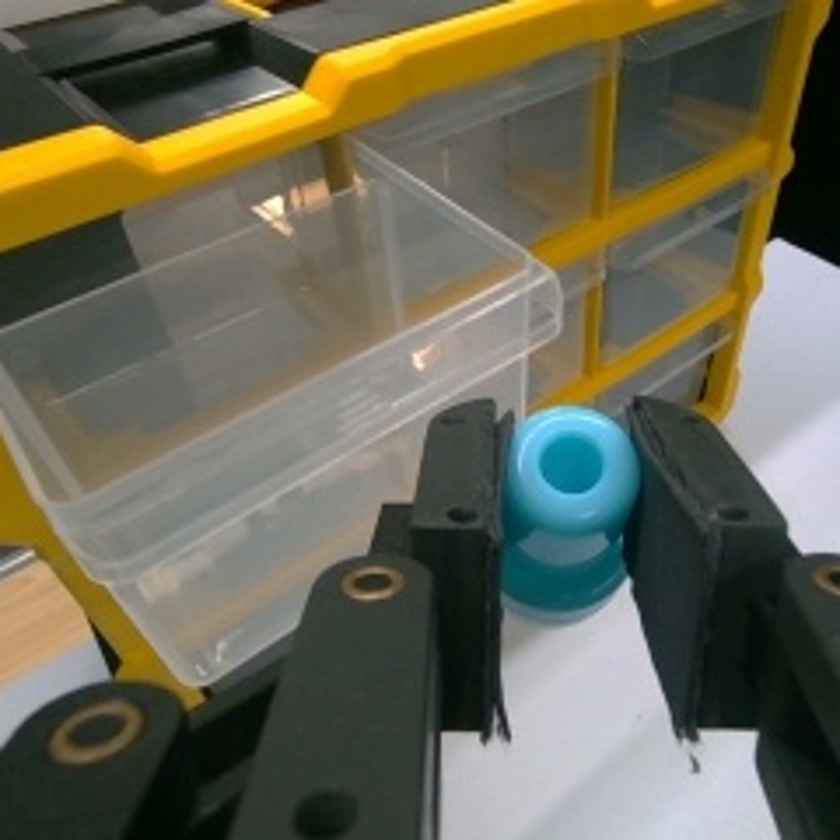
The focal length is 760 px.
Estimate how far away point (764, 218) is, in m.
0.428
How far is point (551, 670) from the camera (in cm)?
41.9
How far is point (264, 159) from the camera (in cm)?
21.8
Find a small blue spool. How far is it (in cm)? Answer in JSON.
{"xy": [572, 456], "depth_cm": 10.1}
